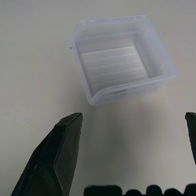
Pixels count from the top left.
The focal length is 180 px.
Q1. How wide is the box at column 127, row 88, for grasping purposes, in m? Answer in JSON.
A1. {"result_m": 0.113}

